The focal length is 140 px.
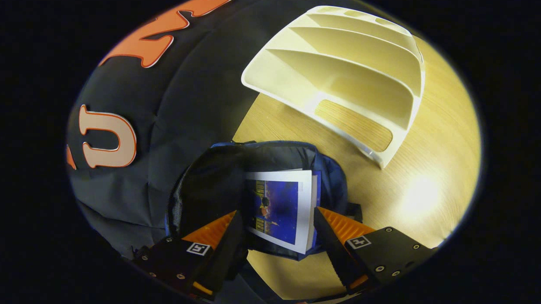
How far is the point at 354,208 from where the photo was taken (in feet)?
0.707

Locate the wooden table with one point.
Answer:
(431, 138)

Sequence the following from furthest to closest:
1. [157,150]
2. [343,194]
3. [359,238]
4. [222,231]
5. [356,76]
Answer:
[157,150], [343,194], [356,76], [222,231], [359,238]

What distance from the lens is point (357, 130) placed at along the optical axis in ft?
0.793

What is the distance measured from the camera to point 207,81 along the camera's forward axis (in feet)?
1.099

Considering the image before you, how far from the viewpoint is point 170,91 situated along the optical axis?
0.920 feet

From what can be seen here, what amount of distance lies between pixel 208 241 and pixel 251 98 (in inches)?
19.71

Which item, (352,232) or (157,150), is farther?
(157,150)

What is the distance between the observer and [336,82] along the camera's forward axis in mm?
188

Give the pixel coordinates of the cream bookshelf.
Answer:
(349,68)

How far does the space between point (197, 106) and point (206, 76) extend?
11.2 centimetres

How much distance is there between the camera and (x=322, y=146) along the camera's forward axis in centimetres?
30.2

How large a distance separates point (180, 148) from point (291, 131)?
1.234ft

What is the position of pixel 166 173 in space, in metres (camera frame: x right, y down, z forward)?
(-0.415, 0.096, 0.438)

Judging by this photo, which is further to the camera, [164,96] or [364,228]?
[164,96]

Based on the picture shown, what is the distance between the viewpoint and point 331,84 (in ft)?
0.690

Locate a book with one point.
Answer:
(280,207)

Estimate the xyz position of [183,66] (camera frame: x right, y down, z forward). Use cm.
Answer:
(-23.2, -26.2, 25.1)

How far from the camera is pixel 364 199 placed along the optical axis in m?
0.217

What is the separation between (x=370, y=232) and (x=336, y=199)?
0.144 meters
